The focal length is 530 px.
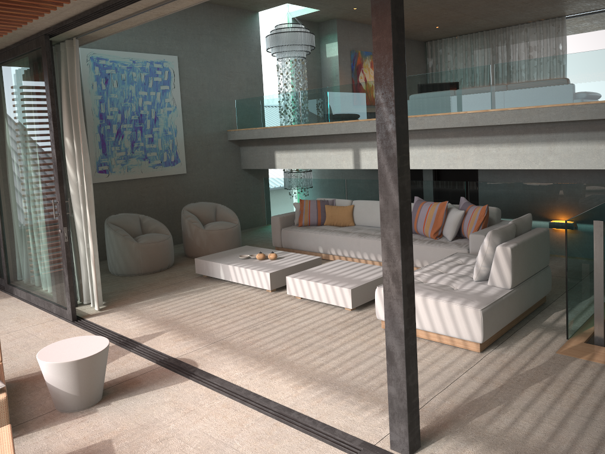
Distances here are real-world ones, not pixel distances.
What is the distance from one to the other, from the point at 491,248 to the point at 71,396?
3.48m

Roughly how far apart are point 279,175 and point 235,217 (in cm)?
288

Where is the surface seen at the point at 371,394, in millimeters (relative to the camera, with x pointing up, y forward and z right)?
(-1131, 3673, 466)

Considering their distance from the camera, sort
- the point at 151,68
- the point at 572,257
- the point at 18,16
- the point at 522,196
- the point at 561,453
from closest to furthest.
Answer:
the point at 561,453
the point at 18,16
the point at 572,257
the point at 522,196
the point at 151,68

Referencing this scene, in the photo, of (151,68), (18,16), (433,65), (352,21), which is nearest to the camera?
(18,16)

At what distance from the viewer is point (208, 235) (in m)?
7.98

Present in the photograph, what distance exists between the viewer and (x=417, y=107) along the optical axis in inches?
288

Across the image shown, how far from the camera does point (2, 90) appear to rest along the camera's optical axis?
6.03 metres

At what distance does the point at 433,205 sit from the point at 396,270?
4.06 m

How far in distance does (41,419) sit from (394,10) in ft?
11.2

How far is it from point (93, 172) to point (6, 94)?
7.19 feet

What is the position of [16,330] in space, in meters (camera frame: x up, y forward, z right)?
(-1.04, 5.42, -2.89)

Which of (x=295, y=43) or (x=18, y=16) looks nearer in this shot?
(x=18, y=16)

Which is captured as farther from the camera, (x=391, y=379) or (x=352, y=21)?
(x=352, y=21)

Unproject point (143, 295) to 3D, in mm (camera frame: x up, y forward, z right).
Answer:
(-803, 6332, -1889)

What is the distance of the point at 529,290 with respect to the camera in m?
4.77

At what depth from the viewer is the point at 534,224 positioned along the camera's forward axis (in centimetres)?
709

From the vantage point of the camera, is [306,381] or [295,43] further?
[295,43]

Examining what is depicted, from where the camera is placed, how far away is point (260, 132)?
928cm

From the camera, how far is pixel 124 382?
412 centimetres

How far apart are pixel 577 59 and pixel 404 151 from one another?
14.1 feet

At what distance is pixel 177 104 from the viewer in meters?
9.01

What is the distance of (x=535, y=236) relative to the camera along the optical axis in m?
4.86
